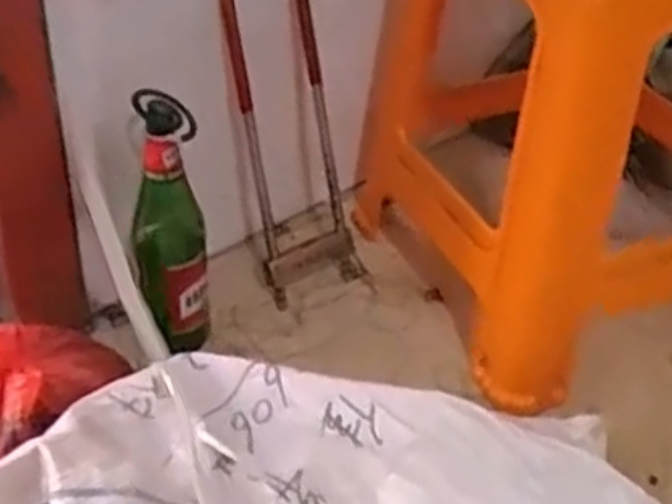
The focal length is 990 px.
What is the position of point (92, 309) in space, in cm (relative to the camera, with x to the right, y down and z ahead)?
(-25.0, 5.8, 103.3)

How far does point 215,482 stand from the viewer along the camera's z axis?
0.781 metres

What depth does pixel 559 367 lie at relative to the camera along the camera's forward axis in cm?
99.4

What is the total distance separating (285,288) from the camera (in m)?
1.050

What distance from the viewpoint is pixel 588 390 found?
99.4 centimetres

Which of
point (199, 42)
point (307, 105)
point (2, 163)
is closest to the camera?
point (199, 42)

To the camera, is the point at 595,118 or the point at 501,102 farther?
the point at 501,102

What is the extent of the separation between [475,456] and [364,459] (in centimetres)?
8.8

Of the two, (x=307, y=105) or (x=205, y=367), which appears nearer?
(x=205, y=367)

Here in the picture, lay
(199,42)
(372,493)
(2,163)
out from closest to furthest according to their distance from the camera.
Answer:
1. (372,493)
2. (199,42)
3. (2,163)

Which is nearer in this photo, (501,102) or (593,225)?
(593,225)

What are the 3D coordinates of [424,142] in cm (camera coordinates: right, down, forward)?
(10.9, -13.5, 121.7)

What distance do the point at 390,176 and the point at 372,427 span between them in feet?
1.279

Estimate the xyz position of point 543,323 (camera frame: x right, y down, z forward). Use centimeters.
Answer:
(20.2, 7.0, 97.0)

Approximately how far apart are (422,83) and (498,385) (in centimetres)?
34.1

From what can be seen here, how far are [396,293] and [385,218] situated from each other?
11.6 centimetres

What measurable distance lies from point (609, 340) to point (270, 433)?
0.392 metres

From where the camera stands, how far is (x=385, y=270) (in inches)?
42.41

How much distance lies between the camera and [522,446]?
2.625ft

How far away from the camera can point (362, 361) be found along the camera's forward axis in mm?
1080

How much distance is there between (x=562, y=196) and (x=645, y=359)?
22.4 cm

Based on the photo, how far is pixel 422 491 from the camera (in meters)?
0.782

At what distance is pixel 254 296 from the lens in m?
1.041
